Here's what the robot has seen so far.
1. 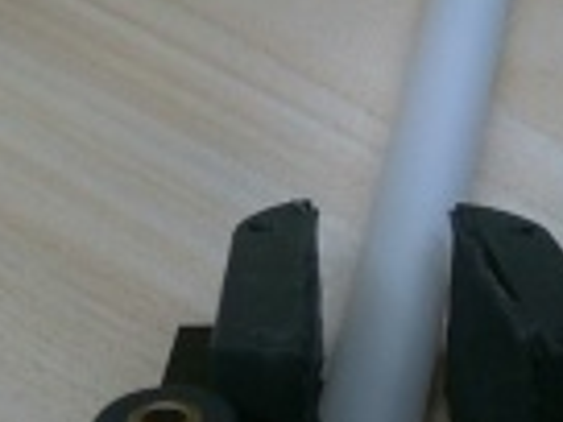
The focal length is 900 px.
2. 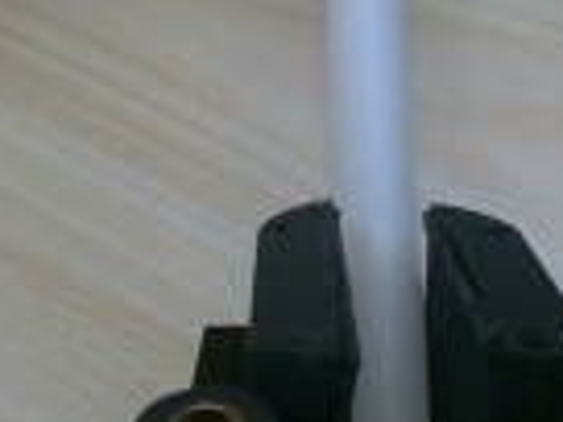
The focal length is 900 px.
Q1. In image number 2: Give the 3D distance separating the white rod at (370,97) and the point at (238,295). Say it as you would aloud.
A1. four centimetres

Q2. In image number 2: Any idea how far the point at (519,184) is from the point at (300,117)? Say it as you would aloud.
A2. four centimetres

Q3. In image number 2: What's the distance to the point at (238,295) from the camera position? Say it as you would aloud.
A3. fifteen centimetres

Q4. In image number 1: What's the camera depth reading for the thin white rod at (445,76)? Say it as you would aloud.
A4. thirteen centimetres

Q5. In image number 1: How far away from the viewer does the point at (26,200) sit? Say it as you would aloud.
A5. thirteen centimetres

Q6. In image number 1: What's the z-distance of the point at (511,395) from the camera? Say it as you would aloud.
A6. seven centimetres

